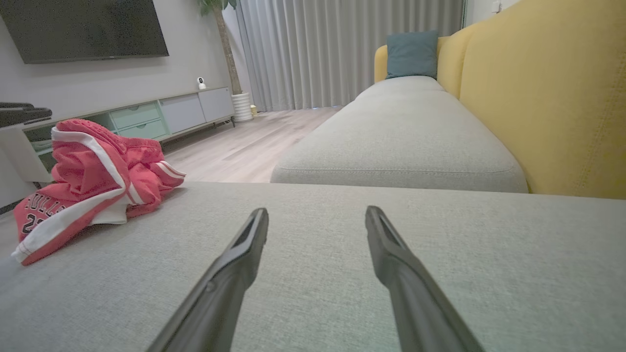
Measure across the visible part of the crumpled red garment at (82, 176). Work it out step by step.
Actual size ≈ 14.6 cm
Edge pixels: (59, 122), (102, 223)
Apparent size = √((102 − 59)² + (223 − 122)²) = 110 px
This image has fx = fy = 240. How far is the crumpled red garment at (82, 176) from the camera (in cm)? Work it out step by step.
Depth = focal length × actual size / apparent size = 240 × 14.6 / 110 = 31.9 cm
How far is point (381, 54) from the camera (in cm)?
240.8
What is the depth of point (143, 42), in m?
2.215
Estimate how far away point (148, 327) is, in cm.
17.9
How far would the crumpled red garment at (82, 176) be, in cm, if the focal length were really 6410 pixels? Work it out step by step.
Depth = focal length × actual size / apparent size = 6410 × 14.6 / 110 = 850.8 cm
